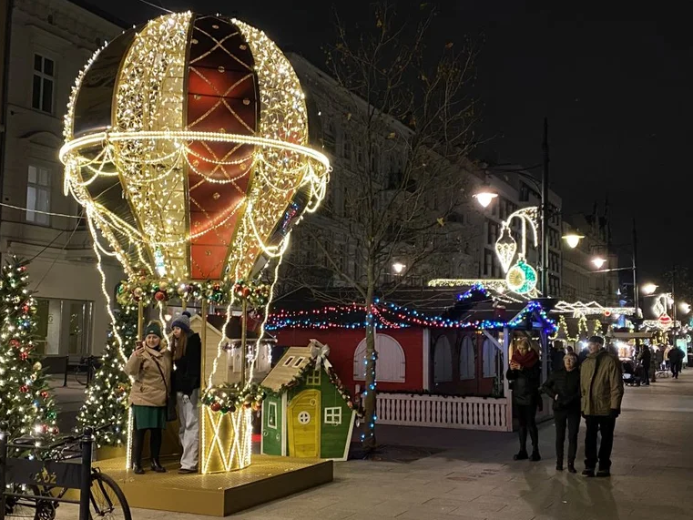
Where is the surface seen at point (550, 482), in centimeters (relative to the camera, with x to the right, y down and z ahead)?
(260, 283, 1116)

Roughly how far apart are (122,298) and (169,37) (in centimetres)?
315

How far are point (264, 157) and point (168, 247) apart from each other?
5.13ft

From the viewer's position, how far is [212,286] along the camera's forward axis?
10175mm

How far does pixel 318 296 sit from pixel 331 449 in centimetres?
591

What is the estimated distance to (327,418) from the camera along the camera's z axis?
12585 millimetres

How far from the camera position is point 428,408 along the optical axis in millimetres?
18042

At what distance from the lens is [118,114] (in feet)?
32.1

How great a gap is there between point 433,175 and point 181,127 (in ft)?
19.6

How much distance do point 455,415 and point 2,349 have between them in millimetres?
11467

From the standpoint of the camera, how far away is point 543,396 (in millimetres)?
20077

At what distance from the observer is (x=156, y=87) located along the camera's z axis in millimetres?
9868

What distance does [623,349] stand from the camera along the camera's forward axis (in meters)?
44.8

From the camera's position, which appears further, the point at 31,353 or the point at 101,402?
the point at 101,402

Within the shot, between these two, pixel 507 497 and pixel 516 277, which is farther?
pixel 516 277

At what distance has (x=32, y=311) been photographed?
840cm

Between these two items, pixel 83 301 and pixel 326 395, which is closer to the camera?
pixel 326 395

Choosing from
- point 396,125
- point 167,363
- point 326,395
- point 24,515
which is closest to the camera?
point 24,515

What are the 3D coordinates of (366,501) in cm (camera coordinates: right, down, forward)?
(22, 266, 959)

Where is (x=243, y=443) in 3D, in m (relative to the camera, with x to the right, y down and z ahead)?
(-1.23, 2.19, 10.33)

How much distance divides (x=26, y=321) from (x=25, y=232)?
22070 millimetres

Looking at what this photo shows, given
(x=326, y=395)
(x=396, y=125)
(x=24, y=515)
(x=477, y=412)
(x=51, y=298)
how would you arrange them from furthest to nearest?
(x=51, y=298), (x=396, y=125), (x=477, y=412), (x=326, y=395), (x=24, y=515)

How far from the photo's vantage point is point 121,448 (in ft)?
36.3
